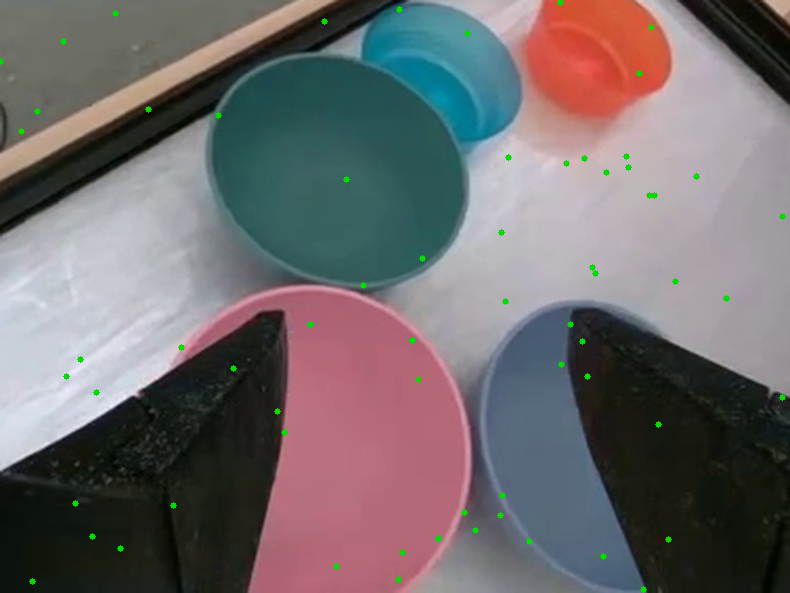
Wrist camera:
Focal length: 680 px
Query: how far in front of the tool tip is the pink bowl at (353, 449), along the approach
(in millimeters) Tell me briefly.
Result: Around 206 mm to go.
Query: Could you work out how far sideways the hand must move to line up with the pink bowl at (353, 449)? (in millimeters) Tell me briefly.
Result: For the pink bowl at (353, 449): 18 mm to the left.
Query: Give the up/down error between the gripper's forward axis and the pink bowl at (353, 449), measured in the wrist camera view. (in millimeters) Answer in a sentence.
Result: It's 185 mm down.
